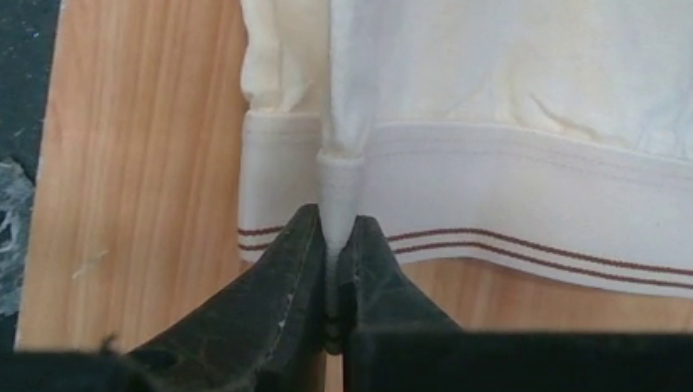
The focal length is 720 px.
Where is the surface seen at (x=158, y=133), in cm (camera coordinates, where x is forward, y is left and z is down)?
(17.2, 4.4, -1.5)

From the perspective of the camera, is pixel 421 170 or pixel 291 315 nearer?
pixel 291 315

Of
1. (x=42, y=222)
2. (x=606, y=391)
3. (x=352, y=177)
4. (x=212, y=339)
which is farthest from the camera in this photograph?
(x=42, y=222)

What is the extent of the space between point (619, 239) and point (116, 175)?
0.133 m

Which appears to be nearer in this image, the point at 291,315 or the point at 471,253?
the point at 291,315

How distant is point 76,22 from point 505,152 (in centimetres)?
10.7

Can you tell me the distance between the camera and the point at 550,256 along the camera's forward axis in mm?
196

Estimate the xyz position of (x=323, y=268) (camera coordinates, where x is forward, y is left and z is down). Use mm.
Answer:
(114, 3, 11)

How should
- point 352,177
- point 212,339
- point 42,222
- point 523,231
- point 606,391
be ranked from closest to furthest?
point 606,391 → point 212,339 → point 352,177 → point 42,222 → point 523,231

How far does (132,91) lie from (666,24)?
0.135 meters

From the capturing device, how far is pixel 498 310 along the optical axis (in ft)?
0.678

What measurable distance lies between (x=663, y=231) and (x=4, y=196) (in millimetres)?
176

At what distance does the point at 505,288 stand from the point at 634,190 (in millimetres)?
45

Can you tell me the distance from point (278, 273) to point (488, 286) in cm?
10.7

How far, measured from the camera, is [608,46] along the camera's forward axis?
0.180m

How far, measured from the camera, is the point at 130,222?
17.6 cm

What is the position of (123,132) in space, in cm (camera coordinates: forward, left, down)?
(17.0, 5.2, -1.5)

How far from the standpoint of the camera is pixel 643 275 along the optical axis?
203 millimetres

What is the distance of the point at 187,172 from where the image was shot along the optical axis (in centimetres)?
17.6

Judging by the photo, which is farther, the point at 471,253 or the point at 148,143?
the point at 471,253

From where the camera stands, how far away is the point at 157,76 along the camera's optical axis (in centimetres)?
16.8

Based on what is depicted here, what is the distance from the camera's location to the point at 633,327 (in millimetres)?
221

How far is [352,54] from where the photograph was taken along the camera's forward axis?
0.150 metres
